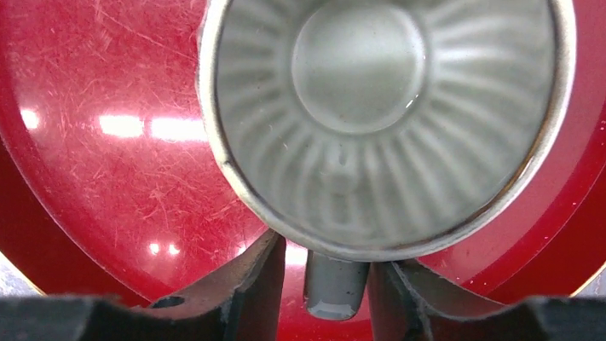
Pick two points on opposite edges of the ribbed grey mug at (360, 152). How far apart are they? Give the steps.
Real size ≈ 8.3 cm
Endpoints: (213, 152), (548, 152)
Size in the image = 548 - 213 = 335 px
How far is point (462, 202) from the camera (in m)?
0.104
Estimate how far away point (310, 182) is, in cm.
11.5
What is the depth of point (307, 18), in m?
0.117
